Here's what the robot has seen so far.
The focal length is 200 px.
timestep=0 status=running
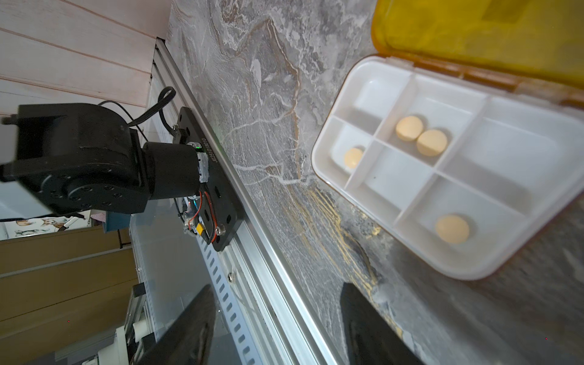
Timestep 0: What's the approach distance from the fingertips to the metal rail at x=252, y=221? About 0.103 m, forward only.
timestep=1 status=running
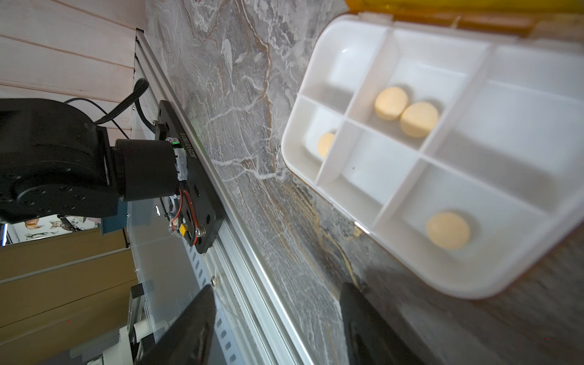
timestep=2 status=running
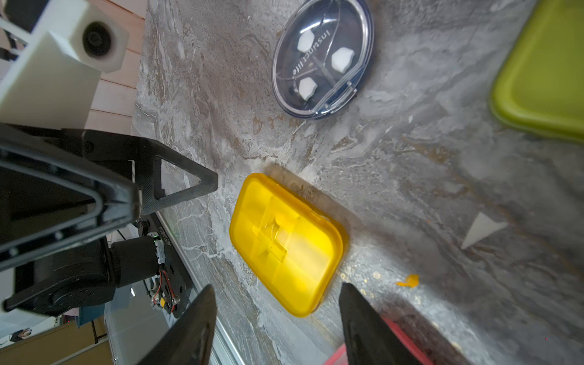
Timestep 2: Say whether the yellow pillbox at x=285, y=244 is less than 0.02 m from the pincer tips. no
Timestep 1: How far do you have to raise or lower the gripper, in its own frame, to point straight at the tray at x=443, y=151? 0.063 m up in the tool frame.
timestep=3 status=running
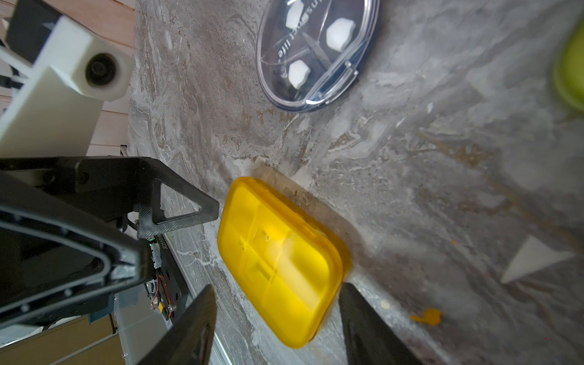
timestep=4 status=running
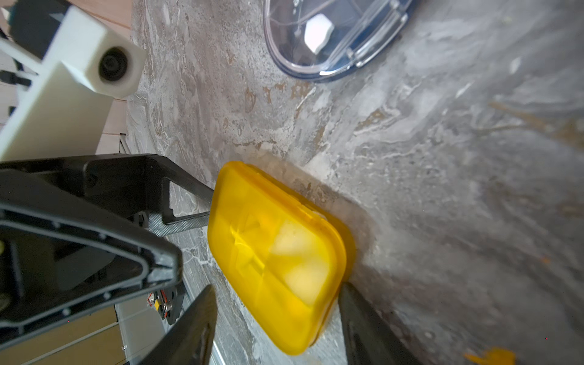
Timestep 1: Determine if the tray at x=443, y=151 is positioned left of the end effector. no
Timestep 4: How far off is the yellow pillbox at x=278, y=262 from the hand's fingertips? Estimated at 0.014 m.
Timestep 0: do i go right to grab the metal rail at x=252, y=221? no
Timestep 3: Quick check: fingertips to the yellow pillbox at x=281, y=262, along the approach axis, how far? 0.025 m forward.
